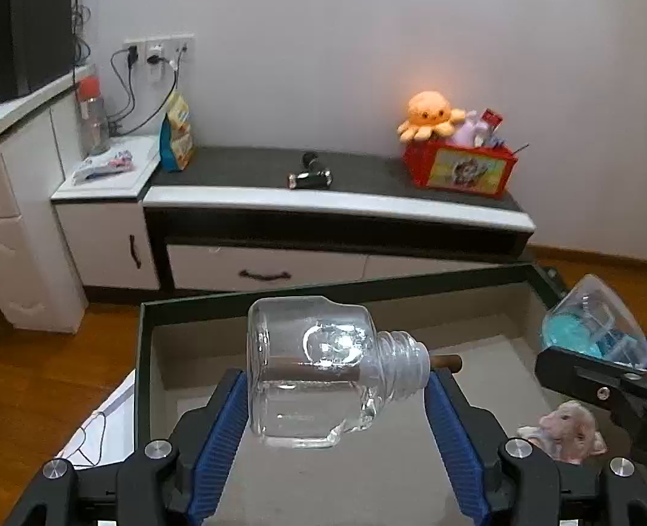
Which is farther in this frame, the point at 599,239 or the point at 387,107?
the point at 599,239

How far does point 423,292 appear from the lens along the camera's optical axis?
243mm

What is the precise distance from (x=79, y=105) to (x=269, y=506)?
1234mm

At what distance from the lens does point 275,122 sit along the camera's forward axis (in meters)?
1.181

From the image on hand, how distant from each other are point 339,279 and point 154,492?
1072 millimetres

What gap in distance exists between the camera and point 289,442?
0.348 ft

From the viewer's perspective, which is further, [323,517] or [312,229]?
[312,229]

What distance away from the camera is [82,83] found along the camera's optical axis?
34.85 inches

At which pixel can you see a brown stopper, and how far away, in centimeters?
(446, 363), 11.9 centimeters

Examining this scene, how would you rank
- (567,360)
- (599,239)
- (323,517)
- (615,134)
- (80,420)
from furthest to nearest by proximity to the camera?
1. (599,239)
2. (615,134)
3. (80,420)
4. (323,517)
5. (567,360)

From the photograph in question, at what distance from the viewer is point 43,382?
34.08 inches

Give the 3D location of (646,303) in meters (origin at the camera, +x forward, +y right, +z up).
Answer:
(1.493, 1.795, -0.204)

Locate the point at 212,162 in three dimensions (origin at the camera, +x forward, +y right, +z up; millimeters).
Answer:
(1115, -349, 320)

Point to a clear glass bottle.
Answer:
(325, 372)

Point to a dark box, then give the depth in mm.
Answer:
(142, 359), 172 mm

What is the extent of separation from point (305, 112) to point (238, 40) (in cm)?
33.0

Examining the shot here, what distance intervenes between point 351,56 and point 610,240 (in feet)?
5.468

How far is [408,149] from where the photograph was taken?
122.3 centimetres

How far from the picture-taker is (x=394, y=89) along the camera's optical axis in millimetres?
1131

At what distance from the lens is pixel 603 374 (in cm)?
11.2
